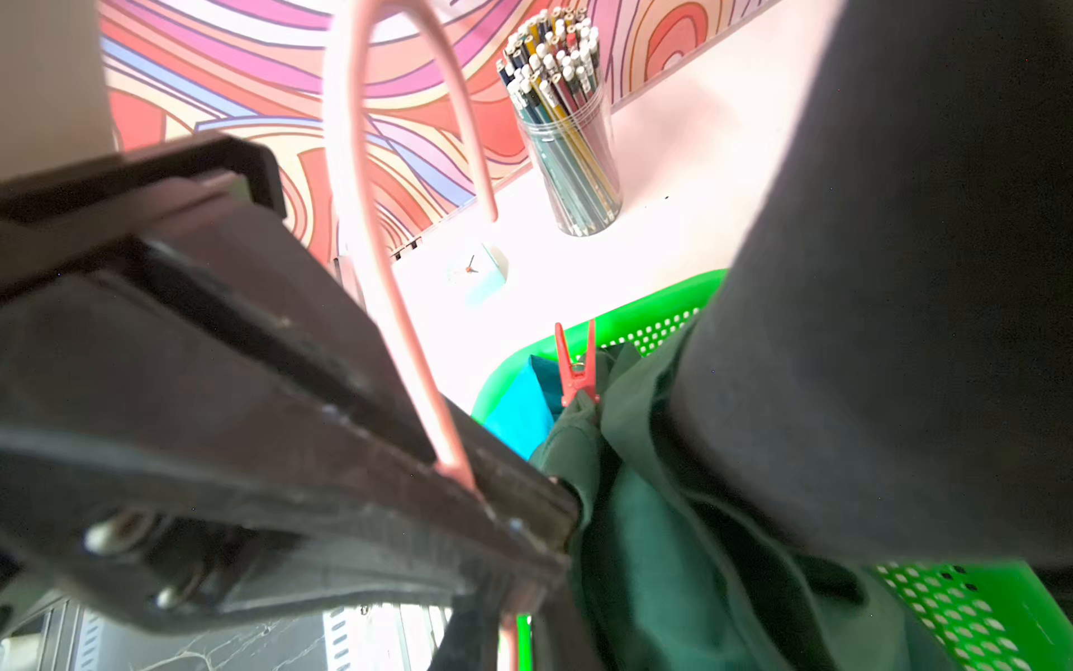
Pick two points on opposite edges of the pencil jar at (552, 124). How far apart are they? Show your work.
Real span ≈ 8.1 cm
Edge pixels: (520, 129), (608, 116)
Span in the image = √((608 − 520)² + (129 − 116)²) = 89 px
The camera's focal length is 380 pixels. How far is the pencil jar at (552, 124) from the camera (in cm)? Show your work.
Distance = focal length × real span ÷ span in the image = 380 × 8.1 ÷ 89 = 34.6 cm
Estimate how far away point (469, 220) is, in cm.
52.4
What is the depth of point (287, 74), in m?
0.399
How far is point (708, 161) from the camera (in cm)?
42.7
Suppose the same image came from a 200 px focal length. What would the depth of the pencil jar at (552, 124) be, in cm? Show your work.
Distance = focal length × real span ÷ span in the image = 200 × 8.1 ÷ 89 = 18.2 cm
